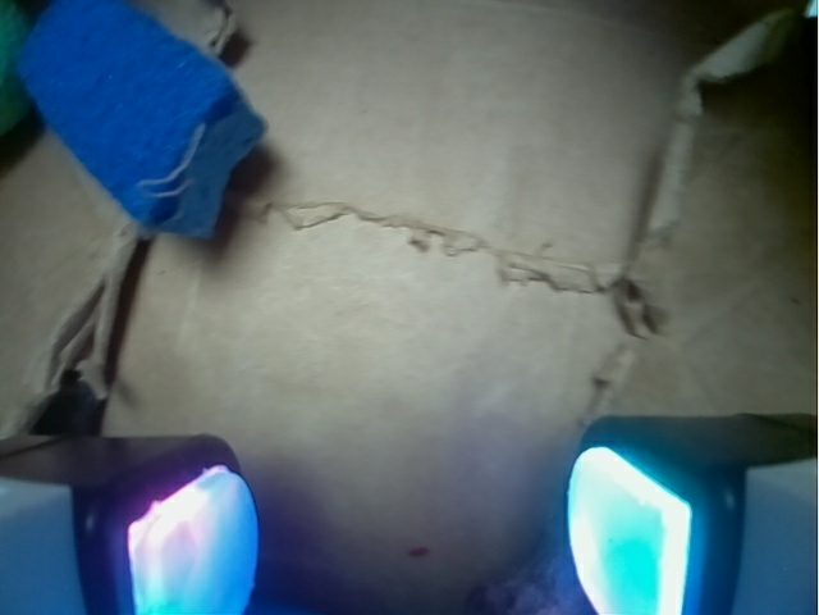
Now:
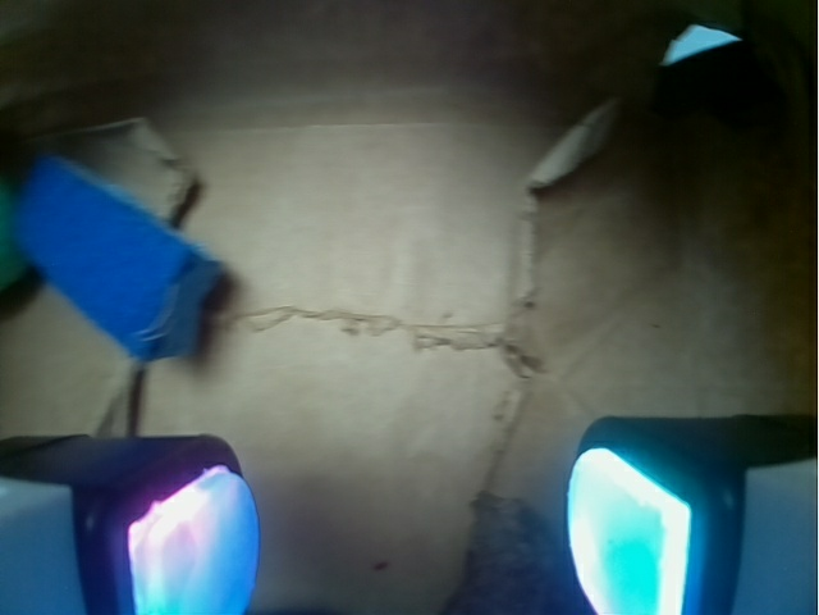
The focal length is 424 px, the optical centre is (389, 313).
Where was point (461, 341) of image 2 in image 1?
[562, 279]
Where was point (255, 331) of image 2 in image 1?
[294, 227]
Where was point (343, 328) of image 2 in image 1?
[410, 240]
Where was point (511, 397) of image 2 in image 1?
[622, 359]
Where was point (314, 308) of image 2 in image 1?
[374, 209]
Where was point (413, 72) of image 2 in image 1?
out of view
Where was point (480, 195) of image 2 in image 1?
[605, 103]
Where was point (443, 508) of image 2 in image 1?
[509, 488]
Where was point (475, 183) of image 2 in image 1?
[600, 88]
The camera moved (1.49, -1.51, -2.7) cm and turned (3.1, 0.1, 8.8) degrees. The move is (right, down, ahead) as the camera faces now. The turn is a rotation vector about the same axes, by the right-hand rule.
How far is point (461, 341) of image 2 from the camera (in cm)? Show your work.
Match in image 1: (562, 279)
Lens distortion: small
With the camera's turn undone = (562, 279) rotated by (-3.1, -0.1, -8.8) degrees = (555, 276)
Disparity in x = 555 - 461 = 94 px
Pixels from centre = 555 - 389 = 166 px
Depth = (focal length * move right - pixels from centre * move ahead) / disparity = (424 * 1.49 - 166 * (-2.7)) / 94 = (631.76 - (-448.2)) / 94 = 1079.96 / 94 = 11.5 cm
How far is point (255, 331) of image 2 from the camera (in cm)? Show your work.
Match in image 1: (294, 227)
Lens distortion: small
With the camera's turn undone = (294, 227) rotated by (-3.1, -0.1, -8.8) degrees = (284, 266)
Disparity in y = 266 - 331 = -65 px
Pixels from centre = 266 - 313 = -47 px
Depth = (focal length * move down - pixels from centre * move ahead) / disparity = (424 * (-1.51) - (-47) * (-2.7)) / (-65) = (-640.24 - 126.9) / (-65) = -767.14 / (-65) = 11.8 cm
